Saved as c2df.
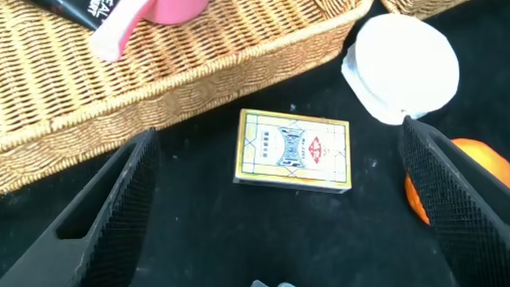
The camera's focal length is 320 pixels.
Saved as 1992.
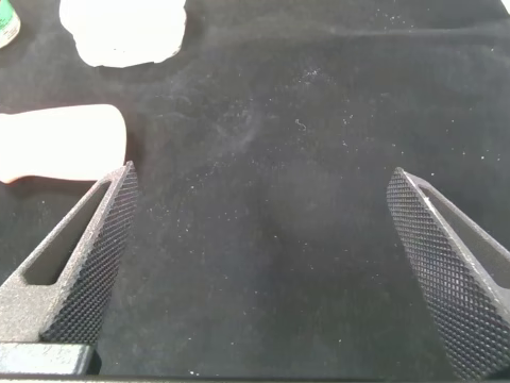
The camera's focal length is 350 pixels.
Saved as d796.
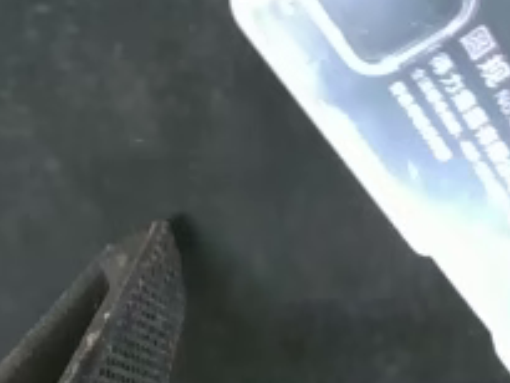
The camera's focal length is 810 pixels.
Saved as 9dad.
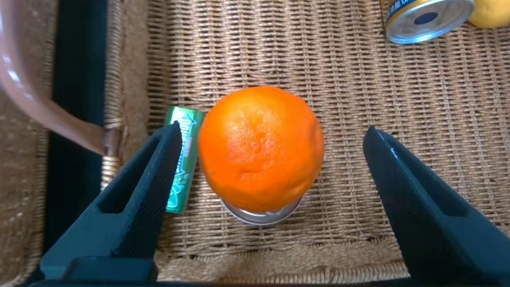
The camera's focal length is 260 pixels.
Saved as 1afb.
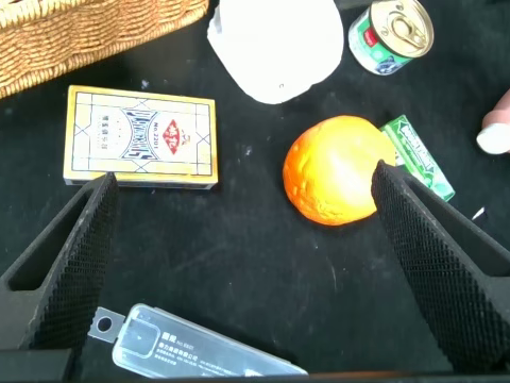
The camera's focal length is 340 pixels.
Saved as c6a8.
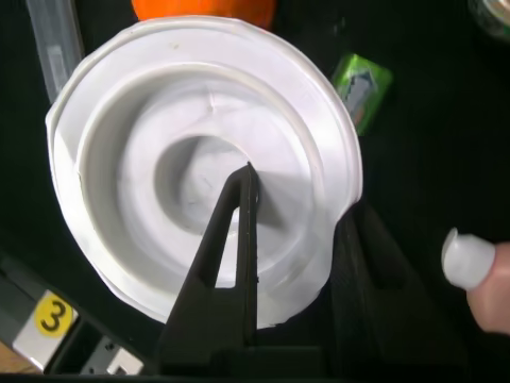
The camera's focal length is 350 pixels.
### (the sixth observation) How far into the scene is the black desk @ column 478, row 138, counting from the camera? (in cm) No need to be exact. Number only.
18

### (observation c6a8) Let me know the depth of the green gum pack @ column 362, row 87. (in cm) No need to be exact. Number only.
19

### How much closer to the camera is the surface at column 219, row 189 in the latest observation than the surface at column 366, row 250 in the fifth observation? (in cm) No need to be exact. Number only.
14

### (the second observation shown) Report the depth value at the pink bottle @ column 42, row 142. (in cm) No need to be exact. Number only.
22

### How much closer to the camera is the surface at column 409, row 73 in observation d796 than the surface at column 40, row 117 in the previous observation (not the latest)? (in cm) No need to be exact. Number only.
11

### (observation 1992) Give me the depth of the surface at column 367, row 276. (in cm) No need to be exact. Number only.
21

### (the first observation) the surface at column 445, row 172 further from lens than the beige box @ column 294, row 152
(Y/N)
N

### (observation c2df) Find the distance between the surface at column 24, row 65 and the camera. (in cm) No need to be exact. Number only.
28

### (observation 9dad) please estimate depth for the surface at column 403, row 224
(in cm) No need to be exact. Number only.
10

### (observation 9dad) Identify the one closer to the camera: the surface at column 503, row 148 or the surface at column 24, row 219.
surface at column 24, row 219

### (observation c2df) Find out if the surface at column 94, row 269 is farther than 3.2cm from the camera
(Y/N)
Y

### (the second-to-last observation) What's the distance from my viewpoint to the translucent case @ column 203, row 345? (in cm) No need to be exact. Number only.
20

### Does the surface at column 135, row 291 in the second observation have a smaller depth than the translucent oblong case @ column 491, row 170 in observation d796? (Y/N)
N

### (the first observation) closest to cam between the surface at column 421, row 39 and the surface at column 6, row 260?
surface at column 6, row 260

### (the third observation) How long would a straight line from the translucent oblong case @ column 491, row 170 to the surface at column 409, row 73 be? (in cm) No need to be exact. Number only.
2

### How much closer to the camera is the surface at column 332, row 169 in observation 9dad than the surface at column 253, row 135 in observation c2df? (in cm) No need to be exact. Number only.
4

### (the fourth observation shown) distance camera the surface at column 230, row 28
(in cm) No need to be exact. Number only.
24

